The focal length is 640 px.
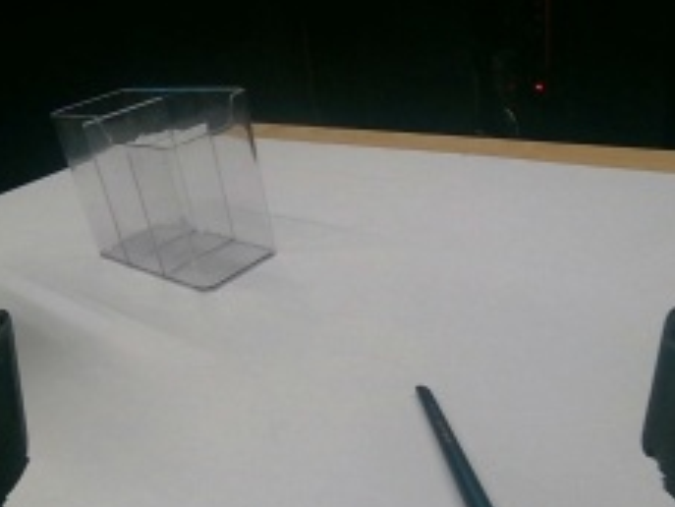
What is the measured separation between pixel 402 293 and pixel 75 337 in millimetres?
178

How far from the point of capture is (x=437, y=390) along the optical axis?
0.26 m

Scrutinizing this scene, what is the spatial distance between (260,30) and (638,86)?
36.46 inches

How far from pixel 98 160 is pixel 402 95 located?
142.0 centimetres

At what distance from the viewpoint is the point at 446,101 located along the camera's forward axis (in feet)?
5.67

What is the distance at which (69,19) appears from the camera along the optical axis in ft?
3.23

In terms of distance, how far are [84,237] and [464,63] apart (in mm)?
1399

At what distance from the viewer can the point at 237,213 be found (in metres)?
0.37

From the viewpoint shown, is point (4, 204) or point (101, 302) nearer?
point (101, 302)

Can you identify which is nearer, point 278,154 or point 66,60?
point 278,154

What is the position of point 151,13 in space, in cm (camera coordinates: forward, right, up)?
(113.4, -33.2, 42.7)

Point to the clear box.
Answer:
(166,187)

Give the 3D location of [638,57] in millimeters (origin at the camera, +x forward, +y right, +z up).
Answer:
(1632, 712, 466)

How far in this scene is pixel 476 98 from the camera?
1.73m

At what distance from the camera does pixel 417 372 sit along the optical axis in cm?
27.1

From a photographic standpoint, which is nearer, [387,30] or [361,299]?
[361,299]

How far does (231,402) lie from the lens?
26.7 centimetres

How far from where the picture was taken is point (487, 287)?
0.33 m
